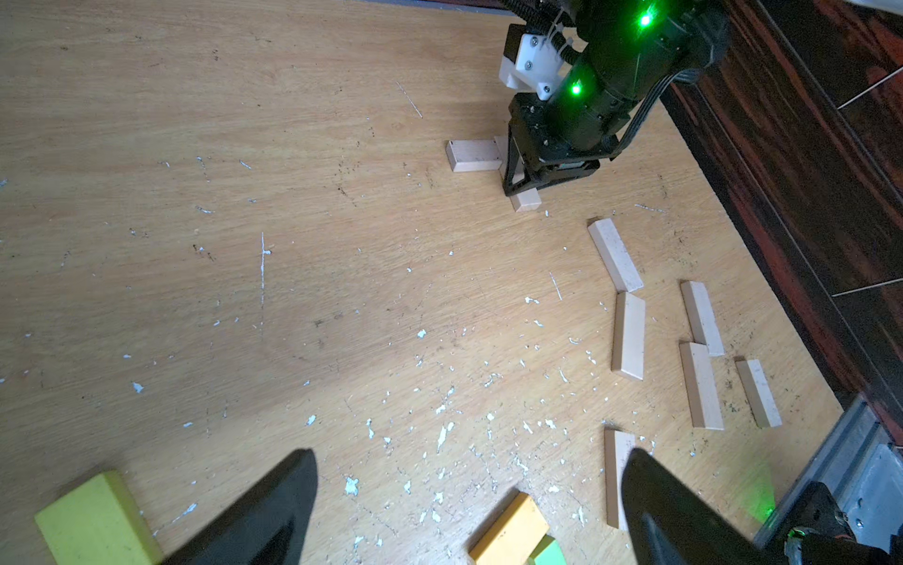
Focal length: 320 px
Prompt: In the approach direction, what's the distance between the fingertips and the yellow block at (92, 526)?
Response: In the gripper's forward direction, the gap from the tips to the yellow block at (92, 526) measures 0.036 metres.

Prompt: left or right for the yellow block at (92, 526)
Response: To line up with the yellow block at (92, 526), the gripper must shift left.

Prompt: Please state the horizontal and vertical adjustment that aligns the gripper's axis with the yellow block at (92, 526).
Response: To center the yellow block at (92, 526) on the tool axis, the gripper moves 0.200 metres left and 0.097 metres down.

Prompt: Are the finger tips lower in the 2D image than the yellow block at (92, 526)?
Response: No.

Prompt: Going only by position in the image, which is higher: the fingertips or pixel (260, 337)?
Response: In the image, pixel (260, 337) appears higher than the fingertips.

